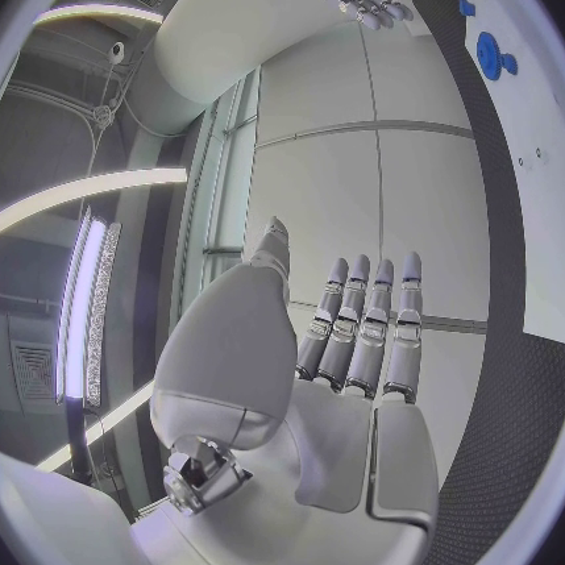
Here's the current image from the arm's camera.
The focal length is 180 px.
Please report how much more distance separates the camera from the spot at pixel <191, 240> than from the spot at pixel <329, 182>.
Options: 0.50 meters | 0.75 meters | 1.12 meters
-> 0.75 meters
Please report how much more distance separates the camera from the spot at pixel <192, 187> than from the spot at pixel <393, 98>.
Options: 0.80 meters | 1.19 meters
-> 0.80 meters
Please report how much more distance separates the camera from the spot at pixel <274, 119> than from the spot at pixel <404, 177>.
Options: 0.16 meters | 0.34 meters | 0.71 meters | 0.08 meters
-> 0.34 meters
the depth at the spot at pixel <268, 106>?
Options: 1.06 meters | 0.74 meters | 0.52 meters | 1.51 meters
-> 1.06 meters
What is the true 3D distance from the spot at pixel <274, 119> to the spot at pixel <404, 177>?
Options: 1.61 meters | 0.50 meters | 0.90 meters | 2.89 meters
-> 0.90 meters
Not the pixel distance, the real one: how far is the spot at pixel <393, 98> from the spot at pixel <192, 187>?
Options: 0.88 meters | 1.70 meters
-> 1.70 meters
